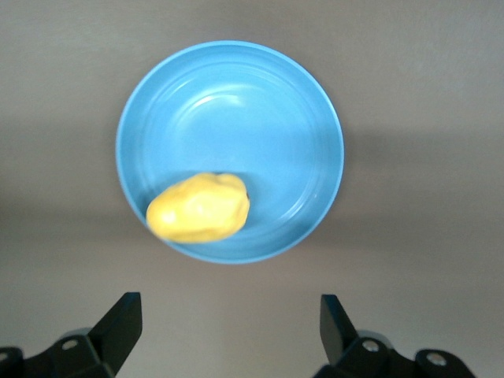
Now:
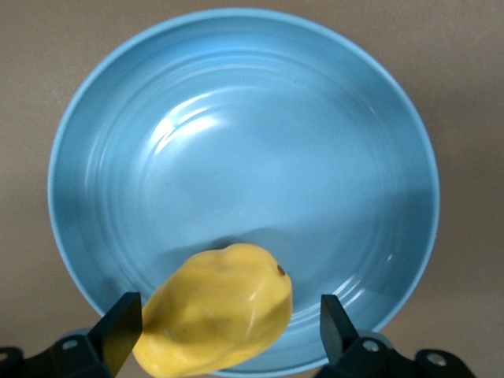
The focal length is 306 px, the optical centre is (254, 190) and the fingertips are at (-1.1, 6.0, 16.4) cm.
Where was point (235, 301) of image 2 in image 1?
[219, 201]
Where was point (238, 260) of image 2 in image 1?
[227, 181]
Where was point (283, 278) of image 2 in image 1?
[247, 199]
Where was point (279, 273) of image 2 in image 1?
[246, 197]
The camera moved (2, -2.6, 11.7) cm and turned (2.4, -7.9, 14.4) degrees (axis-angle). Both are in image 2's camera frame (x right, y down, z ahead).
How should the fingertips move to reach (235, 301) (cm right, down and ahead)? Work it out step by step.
In image 1: (219, 201)
Lens distortion: small
Corrected for the turn = (219, 201) rotated by (-2.4, 7.9, -14.4) degrees = (266, 217)
Parallax in y = 217 - 301 = -84 px
Pixels from centre = 217 - 190 = 27 px
Depth = (focal length * move down - pixels from centre * move ahead) / parallax = (306 * (-2.6) - 27 * 11.7) / (-84) = (-795.6 - 315.9) / (-84) = -1111.5 / (-84) = 13.2 cm
Right of the camera = (x - centre x) * depth / focal length = (235 - 254) * 13.2 / 306 = -0.8 cm
Down from the camera = (y - centre y) * depth / focal length = (301 - 190) * 13.2 / 306 = 4.8 cm
Offset = (right, down, depth) - fingertips = (-0.8, 4.8, 13.2) - (-1.1, 6.0, 16.4) = (0.3, -1.2, -3.2) cm
Between the fingers? maybe
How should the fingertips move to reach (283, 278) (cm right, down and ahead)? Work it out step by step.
In image 1: (247, 199)
Lens distortion: small
Corrected for the turn = (247, 199) rotated by (-2.4, 7.9, -14.4) degrees = (293, 208)
Parallax in y = 208 - 278 = -70 px
Pixels from centre = 208 - 190 = 18 px
Depth = (focal length * move down - pixels from centre * move ahead) / parallax = (306 * (-2.6) - 18 * 11.7) / (-70) = (-795.6 - 210.6) / (-70) = -1006.2 / (-70) = 14.4 cm
Right of the camera = (x - centre x) * depth / focal length = (283 - 254) * 14.4 / 306 = 1.4 cm
Down from the camera = (y - centre y) * depth / focal length = (278 - 190) * 14.4 / 306 = 4.1 cm
Offset = (right, down, depth) - fingertips = (1.4, 4.1, 14.4) - (-1.1, 6.0, 16.4) = (2.5, -1.9, -2.0) cm
Between the fingers? no
